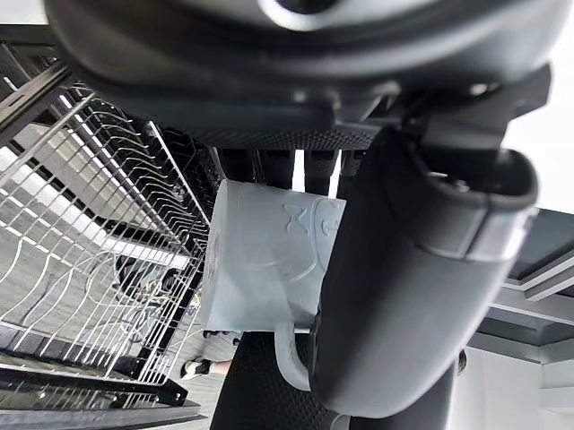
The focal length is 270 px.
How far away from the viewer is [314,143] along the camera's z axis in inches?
3.11

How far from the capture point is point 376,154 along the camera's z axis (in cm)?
5.1

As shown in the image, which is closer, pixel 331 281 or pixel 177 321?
pixel 331 281

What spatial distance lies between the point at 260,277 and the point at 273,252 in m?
0.011

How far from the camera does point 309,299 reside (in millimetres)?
108

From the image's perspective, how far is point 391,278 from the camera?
51 mm

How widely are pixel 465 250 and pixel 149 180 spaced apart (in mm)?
552

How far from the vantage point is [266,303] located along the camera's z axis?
10.7 cm

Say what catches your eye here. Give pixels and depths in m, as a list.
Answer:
- cup (260, 260): 0.108 m

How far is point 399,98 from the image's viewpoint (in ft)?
0.165

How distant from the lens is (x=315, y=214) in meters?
0.119

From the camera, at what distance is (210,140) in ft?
0.258

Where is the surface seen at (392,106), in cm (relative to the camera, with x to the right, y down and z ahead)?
(1.8, -2.4, 5.2)

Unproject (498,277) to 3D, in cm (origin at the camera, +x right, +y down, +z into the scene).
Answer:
(3.6, 0.9, 4.9)

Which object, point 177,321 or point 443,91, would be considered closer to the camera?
point 443,91

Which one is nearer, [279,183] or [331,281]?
[331,281]

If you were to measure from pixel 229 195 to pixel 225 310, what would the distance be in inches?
1.87

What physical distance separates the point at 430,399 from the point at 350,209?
0.087m
